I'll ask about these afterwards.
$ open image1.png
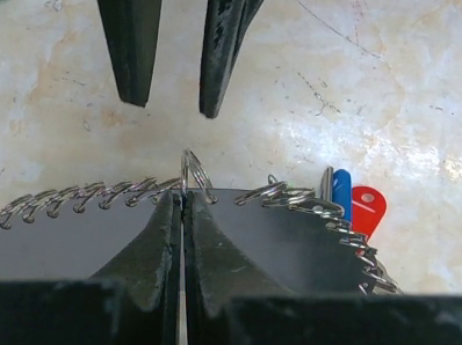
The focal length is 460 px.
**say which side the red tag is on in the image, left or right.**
right

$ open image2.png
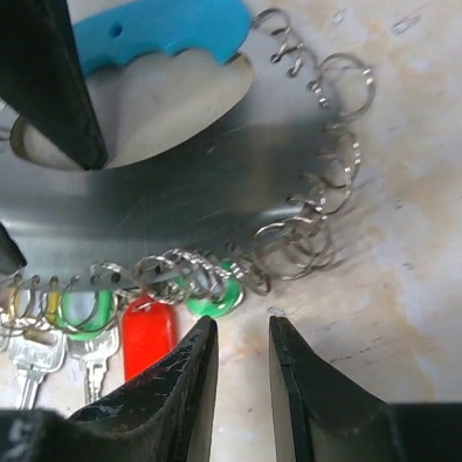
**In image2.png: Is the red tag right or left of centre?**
left

